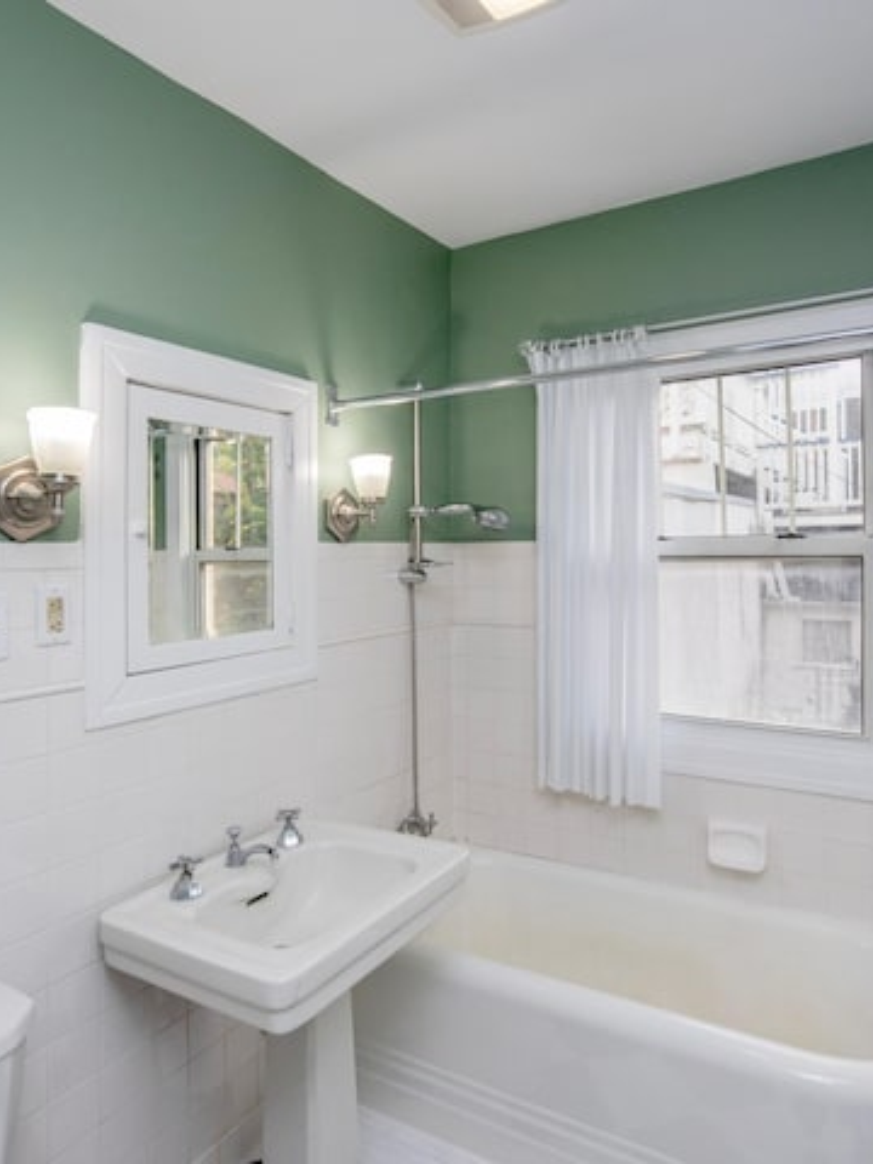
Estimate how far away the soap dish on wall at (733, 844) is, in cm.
233.0
